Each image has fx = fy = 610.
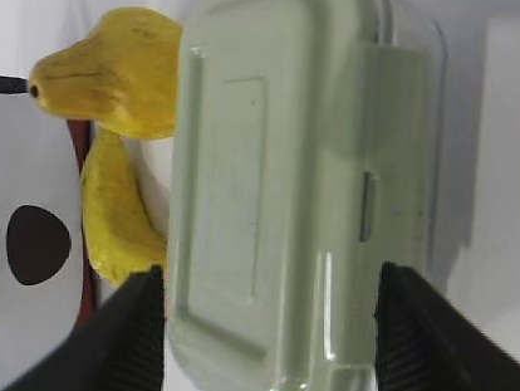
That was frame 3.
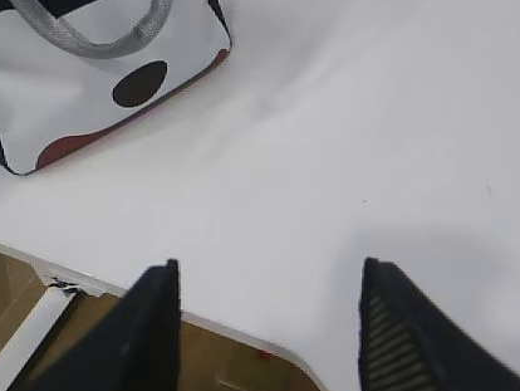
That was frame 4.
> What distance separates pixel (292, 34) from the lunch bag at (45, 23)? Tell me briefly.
approx 10.6 inches
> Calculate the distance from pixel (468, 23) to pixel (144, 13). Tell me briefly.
My estimate is 12.7 inches.
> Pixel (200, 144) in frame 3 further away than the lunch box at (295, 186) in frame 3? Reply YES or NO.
YES
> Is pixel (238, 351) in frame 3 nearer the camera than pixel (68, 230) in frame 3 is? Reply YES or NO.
YES
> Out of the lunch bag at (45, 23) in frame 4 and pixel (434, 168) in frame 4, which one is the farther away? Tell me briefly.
Pixel (434, 168) in frame 4 is the farther one.
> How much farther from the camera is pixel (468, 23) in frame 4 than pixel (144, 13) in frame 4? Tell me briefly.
5.2 inches, approximately.
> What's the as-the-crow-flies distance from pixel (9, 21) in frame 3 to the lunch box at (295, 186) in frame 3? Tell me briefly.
approx 24.5 inches
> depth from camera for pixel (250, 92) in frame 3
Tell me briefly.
Somewhere near 7.4 inches.
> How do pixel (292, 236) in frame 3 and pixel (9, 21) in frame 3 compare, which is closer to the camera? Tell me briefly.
Pixel (292, 236) in frame 3 sits closer.
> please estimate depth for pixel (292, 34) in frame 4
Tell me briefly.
About 24.0 inches from the camera.
